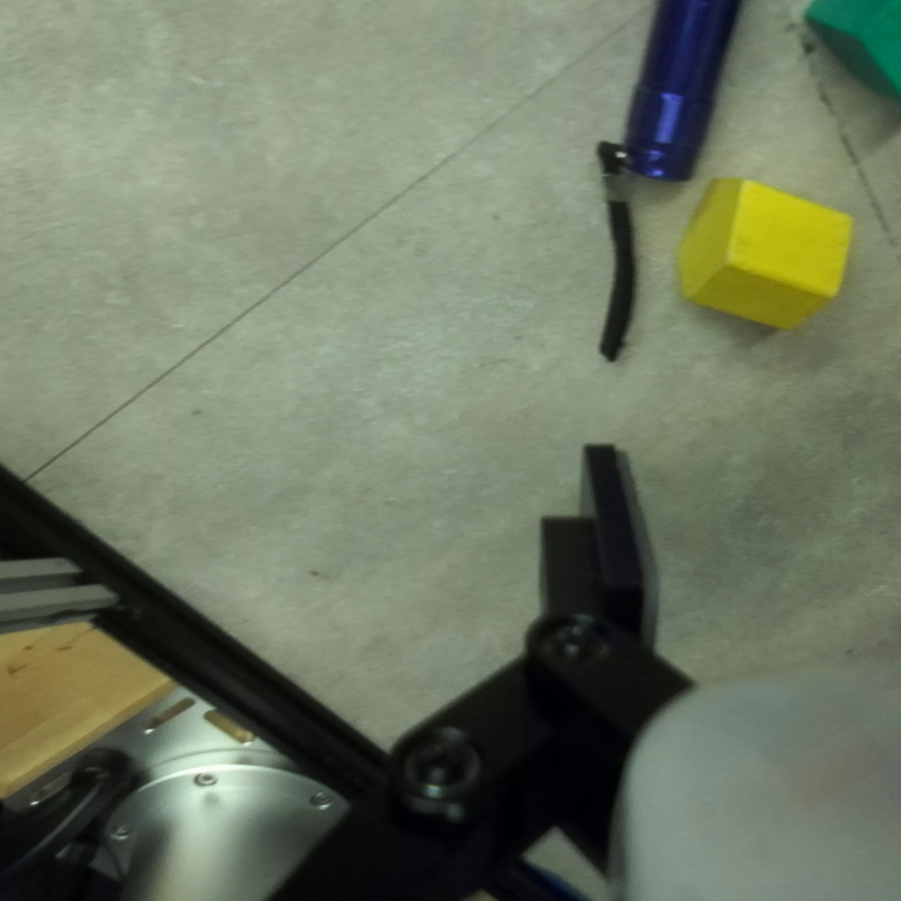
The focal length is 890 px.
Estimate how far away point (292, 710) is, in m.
0.395
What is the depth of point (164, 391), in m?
0.317
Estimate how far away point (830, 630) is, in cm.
42.3
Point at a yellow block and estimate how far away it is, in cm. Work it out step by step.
Pixel: (761, 258)
Opposite edges: (687, 229), (841, 281)
Apparent span = sqrt((841 - 687)**2 + (281 - 229)**2) = 163 px
True span ~ 5.2 cm
Distance from the camera = focal length * true span / apparent span = 890 * 5.2 / 163 = 28.4 cm
